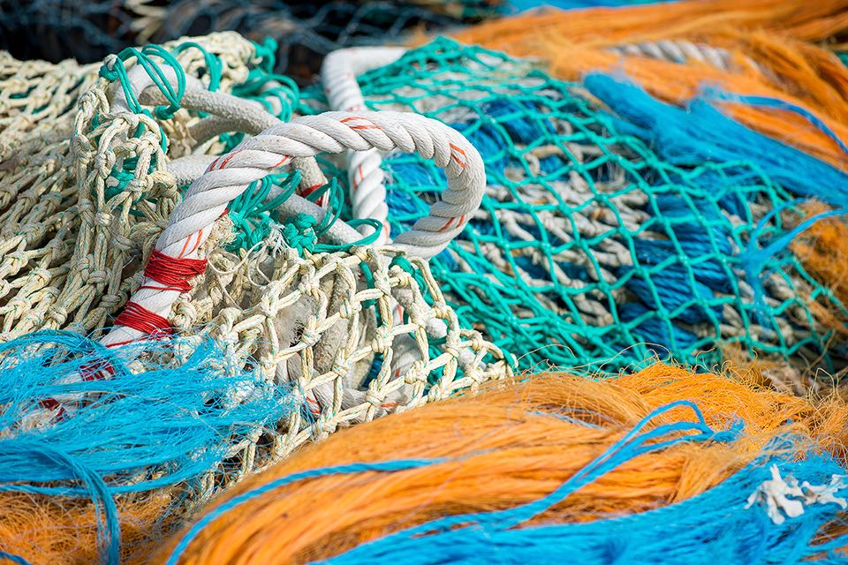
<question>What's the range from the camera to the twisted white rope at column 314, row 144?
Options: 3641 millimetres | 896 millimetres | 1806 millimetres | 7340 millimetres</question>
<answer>896 millimetres</answer>
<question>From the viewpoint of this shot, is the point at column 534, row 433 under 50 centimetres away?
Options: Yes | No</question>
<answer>No</answer>
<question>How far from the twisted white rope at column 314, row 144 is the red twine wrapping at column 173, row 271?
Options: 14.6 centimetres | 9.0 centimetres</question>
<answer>14.6 centimetres</answer>
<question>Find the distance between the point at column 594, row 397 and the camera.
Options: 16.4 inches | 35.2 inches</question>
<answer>35.2 inches</answer>
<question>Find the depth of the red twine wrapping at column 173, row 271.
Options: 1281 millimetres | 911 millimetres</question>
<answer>911 millimetres</answer>
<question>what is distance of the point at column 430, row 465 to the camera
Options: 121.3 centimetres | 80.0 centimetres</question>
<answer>80.0 centimetres</answer>
